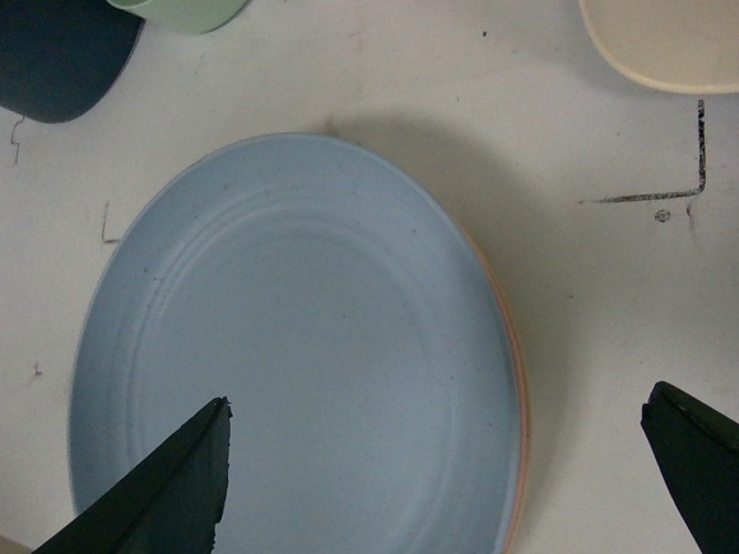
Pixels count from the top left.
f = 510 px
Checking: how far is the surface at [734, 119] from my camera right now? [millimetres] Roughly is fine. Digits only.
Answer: 174
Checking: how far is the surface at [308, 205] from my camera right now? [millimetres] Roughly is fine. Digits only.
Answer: 241
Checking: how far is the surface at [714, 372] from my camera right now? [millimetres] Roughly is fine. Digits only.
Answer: 162
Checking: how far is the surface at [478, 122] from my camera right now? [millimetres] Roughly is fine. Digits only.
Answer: 228
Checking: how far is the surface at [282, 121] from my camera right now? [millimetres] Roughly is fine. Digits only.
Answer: 288
